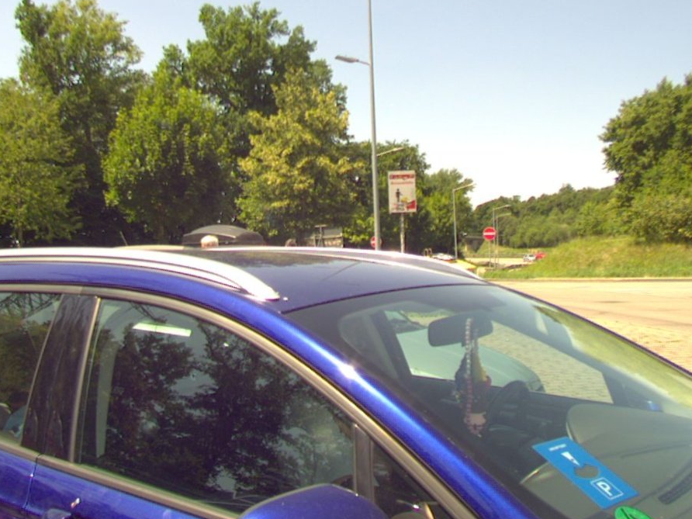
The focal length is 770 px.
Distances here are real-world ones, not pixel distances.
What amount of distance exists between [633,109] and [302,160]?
103 feet

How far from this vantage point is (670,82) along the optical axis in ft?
182

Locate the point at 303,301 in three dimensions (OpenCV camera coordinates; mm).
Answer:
(-143, 133, 2516)

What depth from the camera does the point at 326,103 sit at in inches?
964

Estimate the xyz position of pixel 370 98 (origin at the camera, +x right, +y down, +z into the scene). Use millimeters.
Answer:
(789, -5523, 27369)

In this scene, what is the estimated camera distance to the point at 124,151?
3421 cm

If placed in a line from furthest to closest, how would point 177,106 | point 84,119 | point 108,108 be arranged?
1. point 108,108
2. point 84,119
3. point 177,106

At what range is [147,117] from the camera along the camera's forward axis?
34042 mm

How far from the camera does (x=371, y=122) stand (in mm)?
27315

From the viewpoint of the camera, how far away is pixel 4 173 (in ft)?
105

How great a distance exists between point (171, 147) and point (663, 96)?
32212 millimetres

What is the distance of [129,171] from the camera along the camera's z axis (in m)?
33.5

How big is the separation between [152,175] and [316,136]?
11.7m

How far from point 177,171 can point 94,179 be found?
46.4 feet

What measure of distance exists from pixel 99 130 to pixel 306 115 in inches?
1289

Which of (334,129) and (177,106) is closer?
(334,129)

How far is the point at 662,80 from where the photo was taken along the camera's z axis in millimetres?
50466

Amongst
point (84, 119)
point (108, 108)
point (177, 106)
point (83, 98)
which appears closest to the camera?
point (177, 106)

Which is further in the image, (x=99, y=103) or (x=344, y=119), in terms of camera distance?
(x=99, y=103)

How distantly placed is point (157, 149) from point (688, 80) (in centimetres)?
3576

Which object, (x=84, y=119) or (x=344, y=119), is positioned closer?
(x=344, y=119)

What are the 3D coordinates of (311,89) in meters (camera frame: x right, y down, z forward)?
(-1.18, -5.33, 24.93)

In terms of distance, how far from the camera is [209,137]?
34192 mm
